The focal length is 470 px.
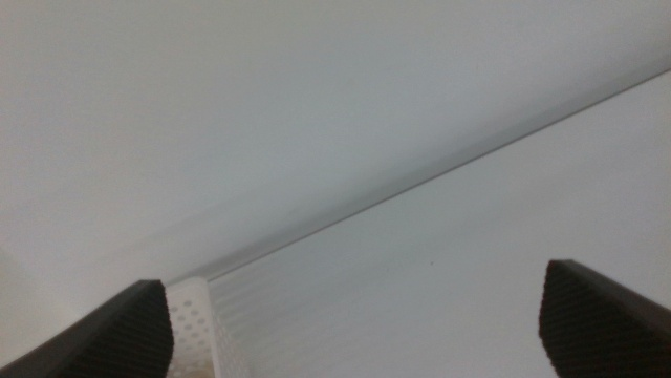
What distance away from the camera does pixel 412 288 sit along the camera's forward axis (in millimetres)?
597

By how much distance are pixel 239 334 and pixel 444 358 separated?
0.27 m

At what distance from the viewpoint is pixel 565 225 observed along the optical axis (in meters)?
0.59

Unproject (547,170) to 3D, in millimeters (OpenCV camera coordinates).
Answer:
(285, -29, 656)

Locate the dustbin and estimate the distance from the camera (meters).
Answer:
[194, 314], 0.540 meters

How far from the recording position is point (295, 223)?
73.7 centimetres

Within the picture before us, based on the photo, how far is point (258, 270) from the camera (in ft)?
2.26

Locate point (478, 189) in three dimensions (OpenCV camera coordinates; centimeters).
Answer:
(19.5, -0.3, 67.2)

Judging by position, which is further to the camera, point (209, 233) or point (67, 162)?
point (209, 233)

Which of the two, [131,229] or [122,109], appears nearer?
[122,109]

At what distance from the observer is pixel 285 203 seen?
27.78 inches

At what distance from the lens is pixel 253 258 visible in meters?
0.76

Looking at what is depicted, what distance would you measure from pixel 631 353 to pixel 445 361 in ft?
1.56

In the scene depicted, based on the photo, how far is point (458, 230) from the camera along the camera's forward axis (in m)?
0.64

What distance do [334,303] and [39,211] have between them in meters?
0.38

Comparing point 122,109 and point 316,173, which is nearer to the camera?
point 122,109

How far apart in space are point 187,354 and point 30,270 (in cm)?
26.0

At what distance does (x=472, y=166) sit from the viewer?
0.71m
